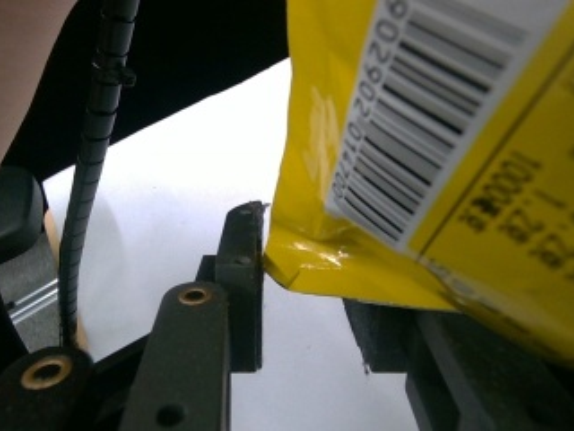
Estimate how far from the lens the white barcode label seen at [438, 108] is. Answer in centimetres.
4.8cm from the camera.
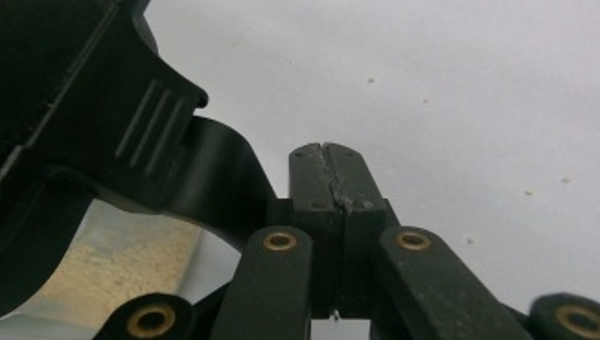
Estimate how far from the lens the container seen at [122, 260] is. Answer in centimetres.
13.8cm from the camera.
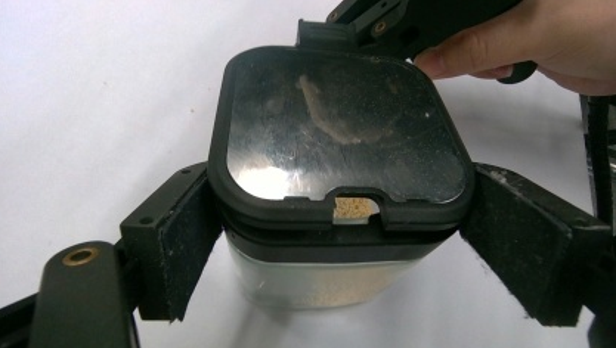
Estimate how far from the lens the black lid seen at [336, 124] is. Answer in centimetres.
8.7cm from the camera.
